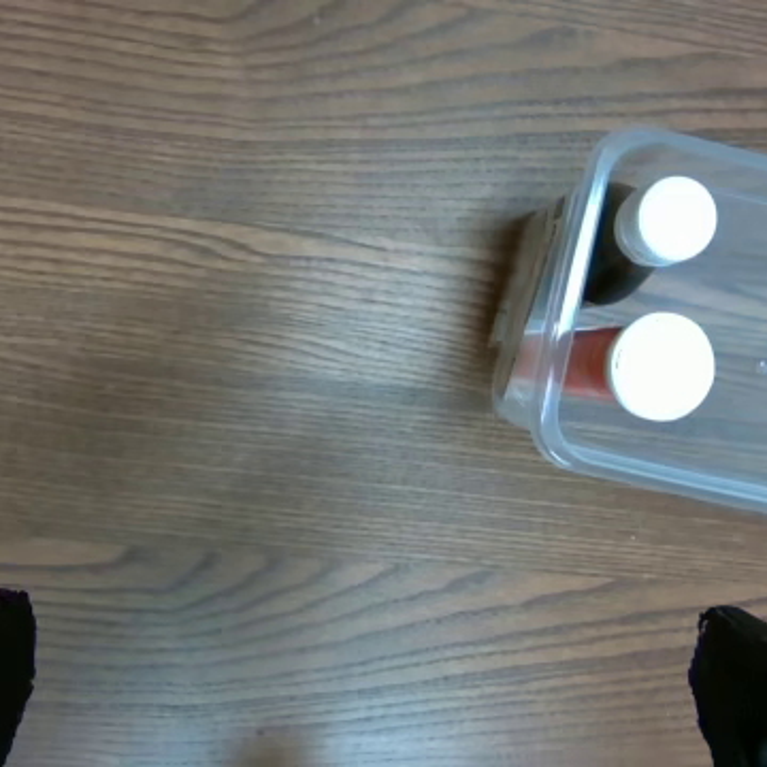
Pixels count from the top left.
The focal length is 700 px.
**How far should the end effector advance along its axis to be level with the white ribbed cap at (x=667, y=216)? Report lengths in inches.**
6.7 inches more.

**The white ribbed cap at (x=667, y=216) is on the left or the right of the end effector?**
From what I can see, right.

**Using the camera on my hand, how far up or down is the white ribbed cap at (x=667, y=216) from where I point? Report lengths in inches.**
It's 0.8 inches up.

